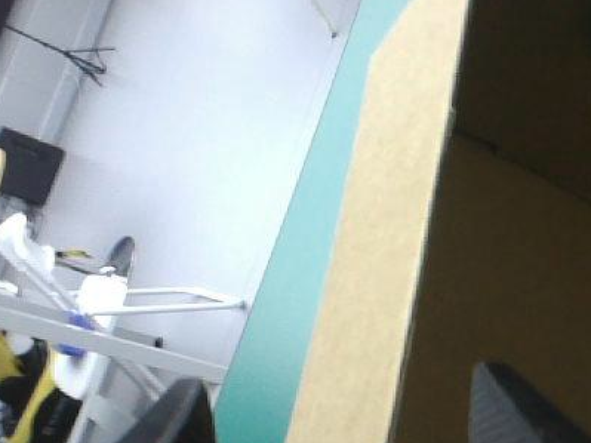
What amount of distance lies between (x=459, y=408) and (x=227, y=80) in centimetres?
366.8

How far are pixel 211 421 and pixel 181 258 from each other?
3.349m

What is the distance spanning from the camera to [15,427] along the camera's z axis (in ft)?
11.386

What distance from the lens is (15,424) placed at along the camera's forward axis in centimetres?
347.7

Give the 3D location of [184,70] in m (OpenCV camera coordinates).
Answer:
(-0.660, -0.903, 4.433)

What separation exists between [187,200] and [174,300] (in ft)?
1.961

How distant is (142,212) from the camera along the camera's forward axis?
4064mm

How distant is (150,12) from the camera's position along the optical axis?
5379 millimetres

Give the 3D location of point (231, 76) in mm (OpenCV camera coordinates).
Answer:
(-324, -744, 3784)

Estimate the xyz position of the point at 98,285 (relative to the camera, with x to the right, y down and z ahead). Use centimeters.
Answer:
(-70.4, 22.9, 266.8)

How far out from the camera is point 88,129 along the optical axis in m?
5.613

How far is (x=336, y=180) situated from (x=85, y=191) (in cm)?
482.0

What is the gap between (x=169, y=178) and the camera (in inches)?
155.91

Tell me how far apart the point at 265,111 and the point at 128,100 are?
2105mm

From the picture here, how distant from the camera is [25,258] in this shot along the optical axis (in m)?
2.454

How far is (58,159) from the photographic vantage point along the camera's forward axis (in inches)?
223.59

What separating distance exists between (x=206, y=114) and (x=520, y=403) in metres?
3.860

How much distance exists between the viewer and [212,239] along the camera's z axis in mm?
3234
